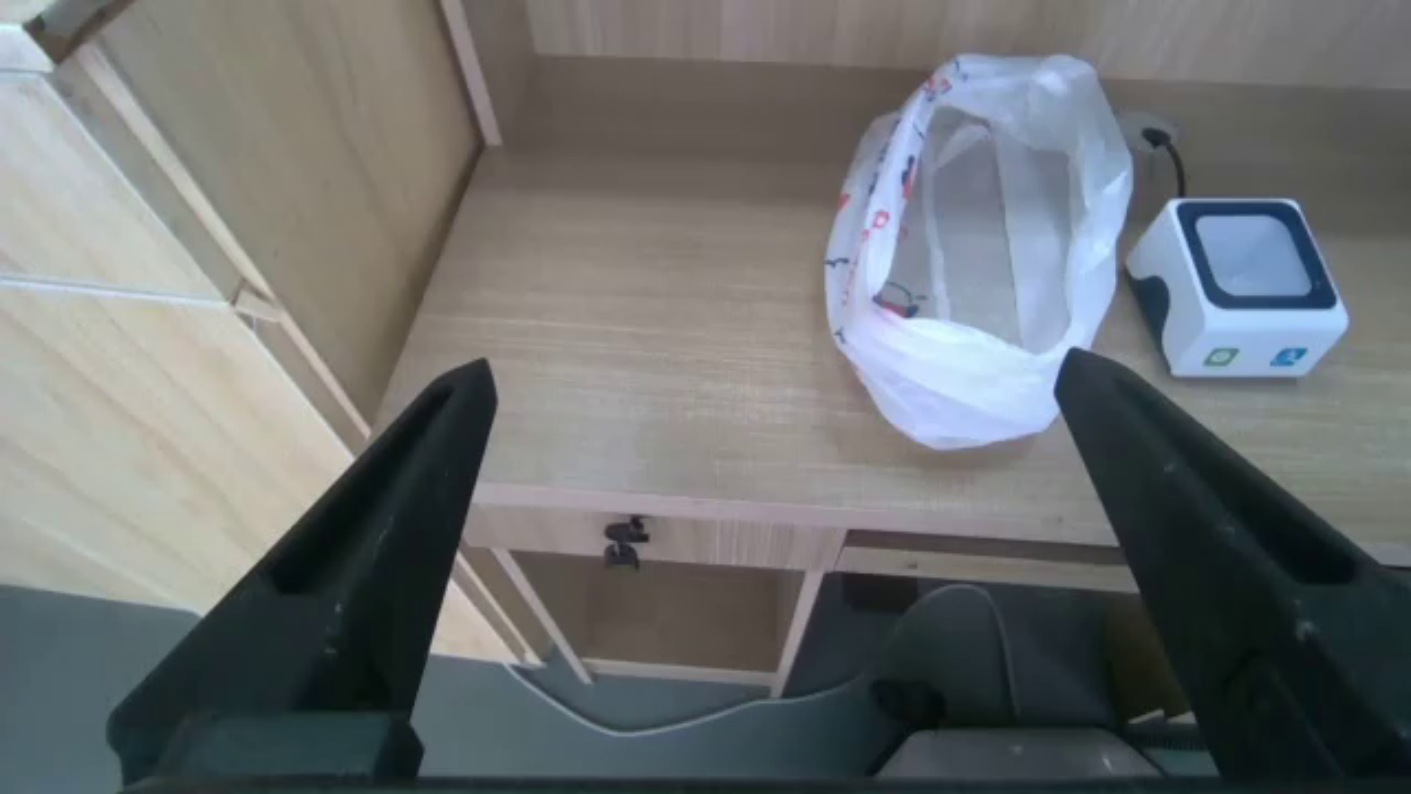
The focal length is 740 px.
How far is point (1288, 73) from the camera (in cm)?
68.8
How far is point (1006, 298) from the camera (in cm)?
54.3
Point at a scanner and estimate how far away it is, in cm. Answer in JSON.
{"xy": [1240, 279], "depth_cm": 48.0}
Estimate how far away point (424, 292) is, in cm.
58.5
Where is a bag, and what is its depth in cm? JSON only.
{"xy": [968, 232], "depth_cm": 58.0}
